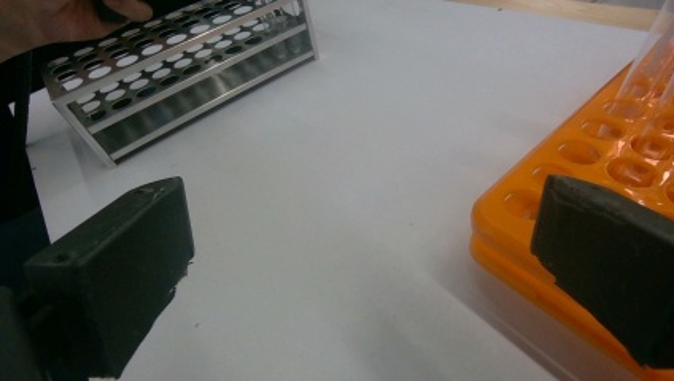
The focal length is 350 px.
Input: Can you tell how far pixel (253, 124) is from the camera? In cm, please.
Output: About 32.2 centimetres
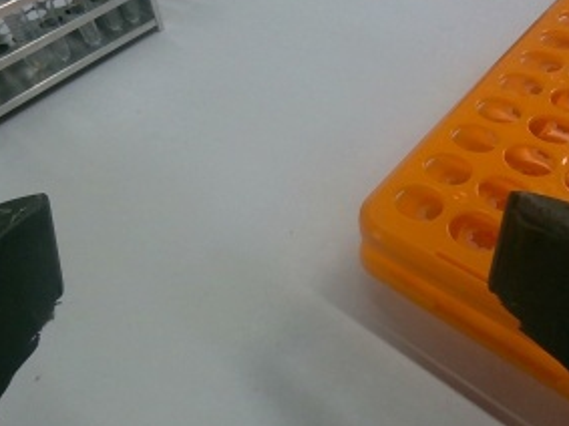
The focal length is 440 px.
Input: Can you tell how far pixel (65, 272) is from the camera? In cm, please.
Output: About 22.1 centimetres
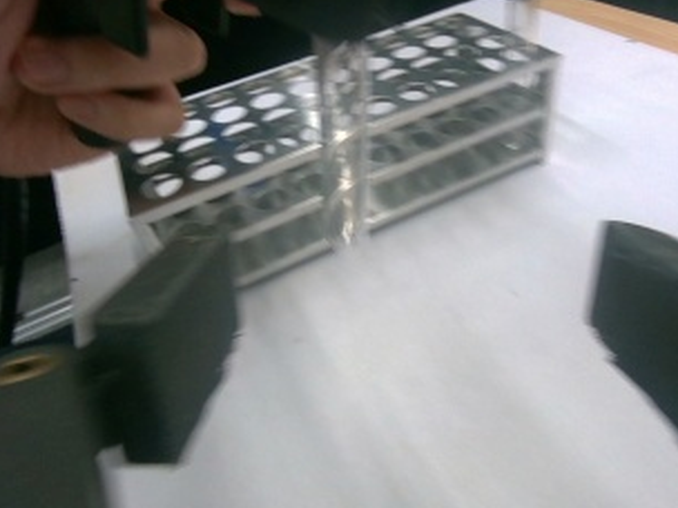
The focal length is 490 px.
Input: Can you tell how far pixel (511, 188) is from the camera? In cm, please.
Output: About 29.9 centimetres
